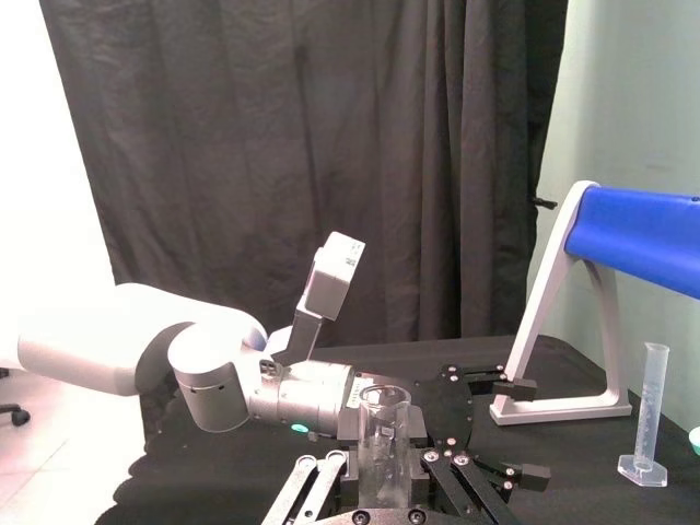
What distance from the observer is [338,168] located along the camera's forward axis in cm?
114.5

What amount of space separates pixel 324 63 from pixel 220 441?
92.7 centimetres

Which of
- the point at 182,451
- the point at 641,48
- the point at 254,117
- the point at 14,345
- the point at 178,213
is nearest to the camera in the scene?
the point at 14,345

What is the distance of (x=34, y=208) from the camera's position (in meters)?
1.379

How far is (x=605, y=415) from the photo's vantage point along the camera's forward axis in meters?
0.504

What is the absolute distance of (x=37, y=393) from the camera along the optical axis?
1.933 meters

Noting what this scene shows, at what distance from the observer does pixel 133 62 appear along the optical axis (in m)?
1.116

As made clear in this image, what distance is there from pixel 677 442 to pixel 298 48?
3.539ft

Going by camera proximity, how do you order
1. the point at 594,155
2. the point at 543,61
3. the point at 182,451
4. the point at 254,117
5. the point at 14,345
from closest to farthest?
the point at 14,345
the point at 182,451
the point at 543,61
the point at 594,155
the point at 254,117

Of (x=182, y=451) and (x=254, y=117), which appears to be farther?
(x=254, y=117)

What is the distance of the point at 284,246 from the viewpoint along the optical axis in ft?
3.987

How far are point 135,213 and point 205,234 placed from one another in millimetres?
209

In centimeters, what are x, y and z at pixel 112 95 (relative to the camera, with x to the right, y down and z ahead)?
(-64.7, -46.4, 114.0)

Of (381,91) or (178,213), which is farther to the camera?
(178,213)

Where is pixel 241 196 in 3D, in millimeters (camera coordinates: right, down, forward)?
(-312, -202, 1188)

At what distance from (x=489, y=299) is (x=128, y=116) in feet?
3.412

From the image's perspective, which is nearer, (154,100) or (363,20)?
(363,20)

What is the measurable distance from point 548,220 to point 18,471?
1.878 meters

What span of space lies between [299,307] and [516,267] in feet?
2.192

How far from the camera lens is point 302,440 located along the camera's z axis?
0.491 metres

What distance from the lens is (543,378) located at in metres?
0.594

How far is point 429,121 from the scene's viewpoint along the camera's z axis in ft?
3.109

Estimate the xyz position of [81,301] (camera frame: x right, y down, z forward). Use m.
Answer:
(-0.247, 0.029, 0.386)
